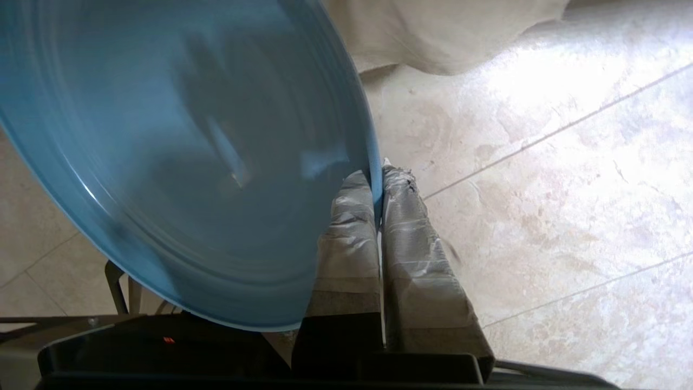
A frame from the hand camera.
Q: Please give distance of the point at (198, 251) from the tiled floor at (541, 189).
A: Around 0.628 m, point to point.
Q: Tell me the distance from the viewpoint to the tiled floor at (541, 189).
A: 0.644 m, roughly.
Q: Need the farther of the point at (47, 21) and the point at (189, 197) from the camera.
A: The point at (189, 197) is further away.
